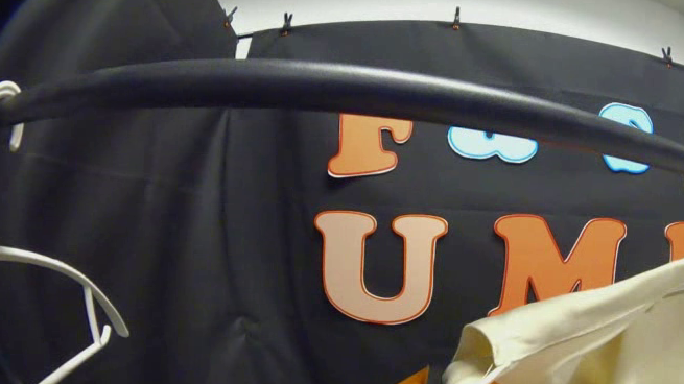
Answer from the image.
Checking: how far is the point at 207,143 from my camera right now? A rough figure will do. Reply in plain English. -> Measured from the camera, the point at 207,143 is 89 centimetres away.
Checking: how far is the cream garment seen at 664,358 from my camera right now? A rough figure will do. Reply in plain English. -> Measured from the camera, the cream garment seen at 664,358 is 9 centimetres away.
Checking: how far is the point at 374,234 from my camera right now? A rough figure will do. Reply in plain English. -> Measured from the camera, the point at 374,234 is 82 centimetres away.
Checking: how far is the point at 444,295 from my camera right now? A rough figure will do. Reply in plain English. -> Measured from the camera, the point at 444,295 is 73 centimetres away.
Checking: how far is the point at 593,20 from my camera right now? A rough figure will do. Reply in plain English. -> Measured from the camera, the point at 593,20 is 84 centimetres away.
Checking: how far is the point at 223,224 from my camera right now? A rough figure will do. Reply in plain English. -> Measured from the camera, the point at 223,224 is 90 centimetres away.
